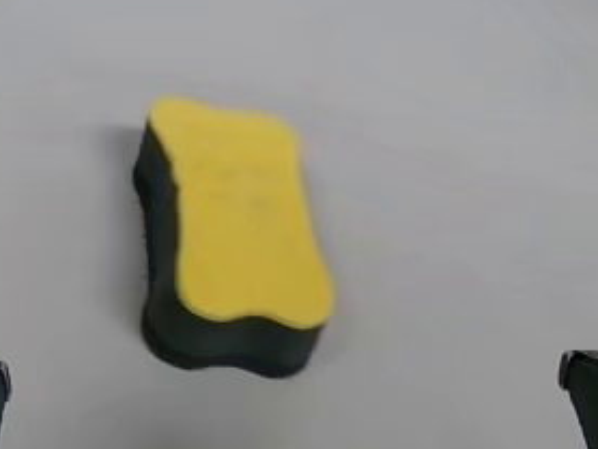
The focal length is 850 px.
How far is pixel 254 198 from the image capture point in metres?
0.18

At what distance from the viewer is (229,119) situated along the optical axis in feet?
0.65

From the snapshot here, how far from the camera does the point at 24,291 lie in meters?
0.16

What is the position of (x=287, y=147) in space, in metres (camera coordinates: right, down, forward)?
(-0.003, -0.017, 0.197)

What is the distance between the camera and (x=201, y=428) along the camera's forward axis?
0.15m

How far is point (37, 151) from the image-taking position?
191 millimetres

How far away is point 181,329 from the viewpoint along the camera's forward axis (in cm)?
15.4

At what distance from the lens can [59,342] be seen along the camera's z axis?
15.6cm

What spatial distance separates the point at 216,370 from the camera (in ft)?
0.54

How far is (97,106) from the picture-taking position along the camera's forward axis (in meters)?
0.21

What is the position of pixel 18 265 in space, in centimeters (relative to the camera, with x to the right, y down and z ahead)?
(-5.6, 0.8, 16.6)

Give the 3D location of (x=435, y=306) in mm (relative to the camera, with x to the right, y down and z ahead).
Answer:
(31, 19, 200)
